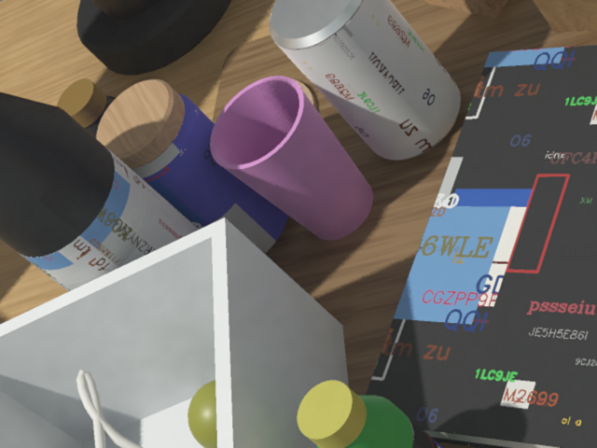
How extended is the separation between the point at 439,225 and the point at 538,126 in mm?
79

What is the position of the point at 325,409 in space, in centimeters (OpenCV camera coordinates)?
(1.2, 8.6, 65.9)

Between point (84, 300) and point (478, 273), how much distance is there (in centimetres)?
21.6

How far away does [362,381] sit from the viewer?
799mm

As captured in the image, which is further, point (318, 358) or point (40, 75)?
point (40, 75)

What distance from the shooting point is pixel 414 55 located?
0.828 m

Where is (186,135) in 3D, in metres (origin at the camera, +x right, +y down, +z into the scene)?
(-0.065, -0.051, 0.827)

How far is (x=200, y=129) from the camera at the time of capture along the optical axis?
83.5 cm

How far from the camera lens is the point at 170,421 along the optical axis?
33.93 inches

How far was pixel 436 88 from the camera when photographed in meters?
0.845

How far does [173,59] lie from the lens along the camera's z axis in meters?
1.068

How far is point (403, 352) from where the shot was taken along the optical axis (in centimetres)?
77.2

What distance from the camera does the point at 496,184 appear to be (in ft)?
2.625

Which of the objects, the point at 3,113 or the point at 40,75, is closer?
the point at 3,113

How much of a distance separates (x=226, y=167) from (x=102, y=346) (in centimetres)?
12.5

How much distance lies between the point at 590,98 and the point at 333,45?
0.482ft

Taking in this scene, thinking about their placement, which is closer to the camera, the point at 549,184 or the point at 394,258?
the point at 549,184
